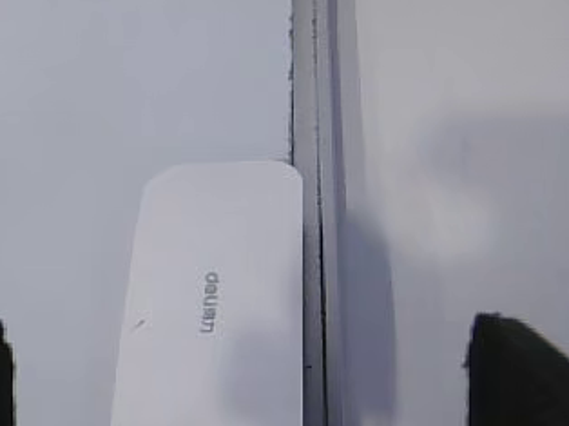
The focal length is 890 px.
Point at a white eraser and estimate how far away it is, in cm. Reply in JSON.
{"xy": [212, 338], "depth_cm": 29.0}
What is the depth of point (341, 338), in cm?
32.7
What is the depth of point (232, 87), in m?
0.393
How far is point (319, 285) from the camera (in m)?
0.334
